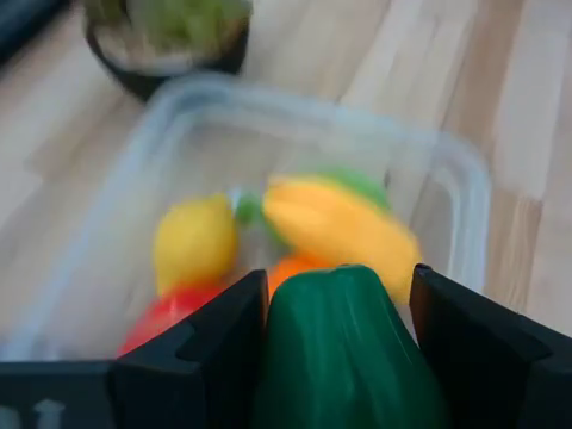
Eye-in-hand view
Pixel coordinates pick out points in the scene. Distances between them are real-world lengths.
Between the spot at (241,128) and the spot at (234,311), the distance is 9 inches.
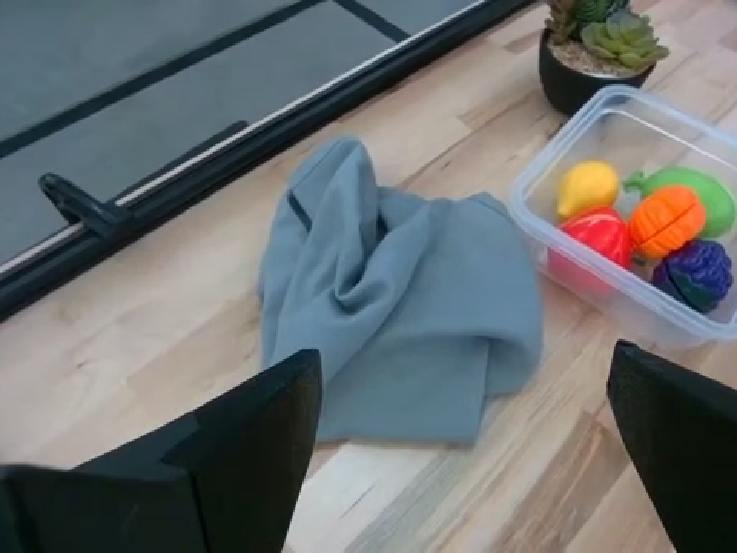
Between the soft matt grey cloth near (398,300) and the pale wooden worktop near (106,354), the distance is 8 inches.
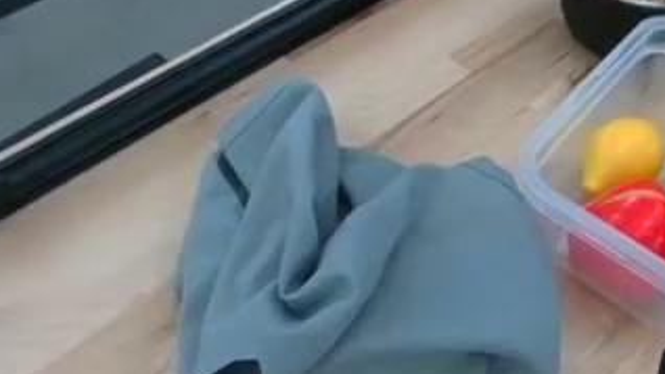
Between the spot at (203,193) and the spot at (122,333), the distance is 3 inches.
